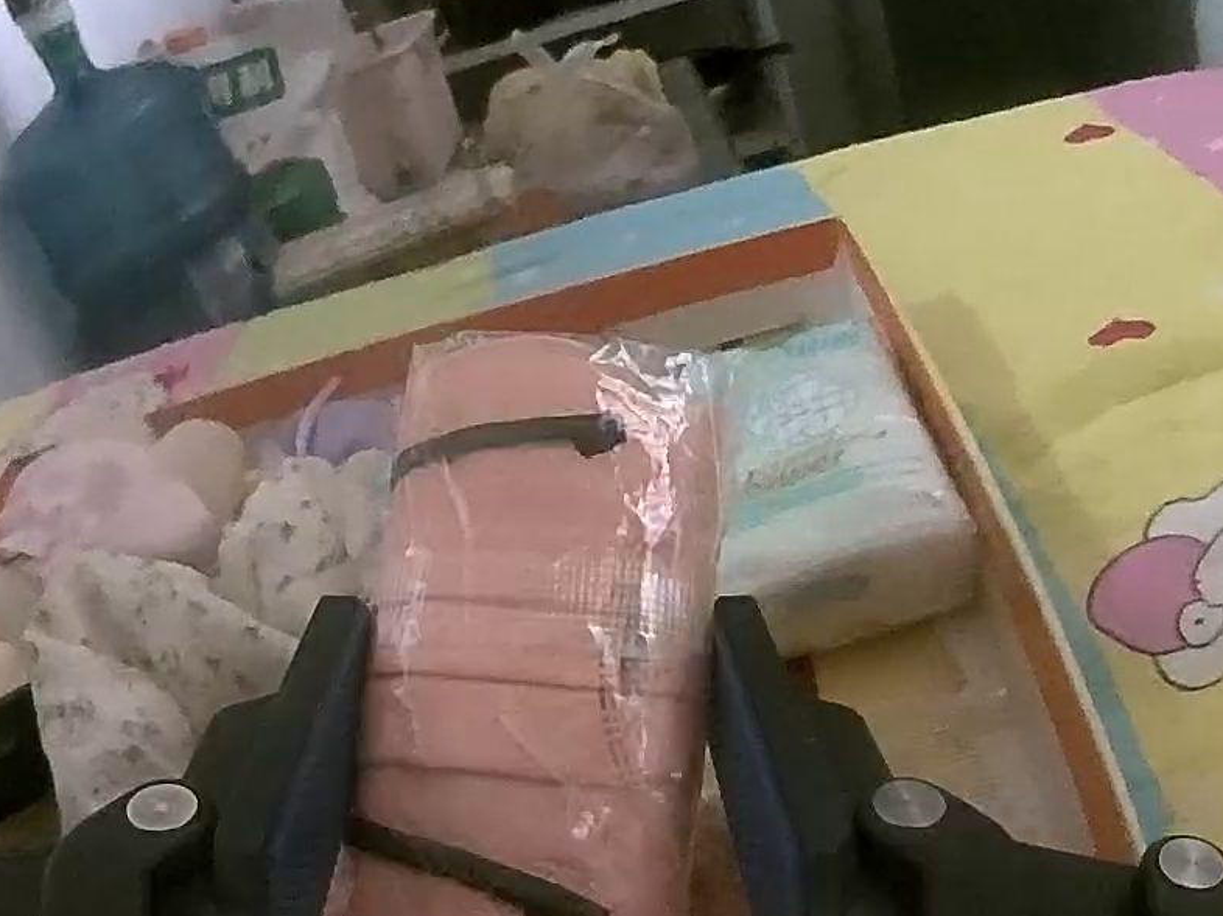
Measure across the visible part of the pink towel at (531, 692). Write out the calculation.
Actual size ~ 3.8 cm
Edge pixels: (371, 669), (701, 717)
Apparent size = sqrt((701 - 371)**2 + (717 - 669)**2) = 333 px
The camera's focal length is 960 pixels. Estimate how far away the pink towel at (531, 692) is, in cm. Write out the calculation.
Depth = focal length * actual size / apparent size = 960 * 3.8 / 333 = 11.0 cm
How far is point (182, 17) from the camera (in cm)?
155.0
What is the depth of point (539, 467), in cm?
12.0
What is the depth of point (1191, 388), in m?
0.20
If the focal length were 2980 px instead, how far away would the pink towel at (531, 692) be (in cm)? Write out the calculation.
Depth = focal length * actual size / apparent size = 2980 * 3.8 / 333 = 34.0 cm
